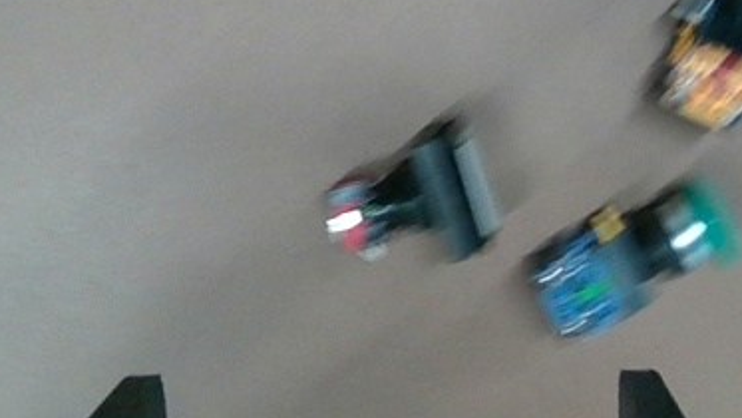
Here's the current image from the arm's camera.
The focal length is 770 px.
Projected onto the approach axis, the distance from the fingertips to the scattered push-buttons comes to 5.5 inches.
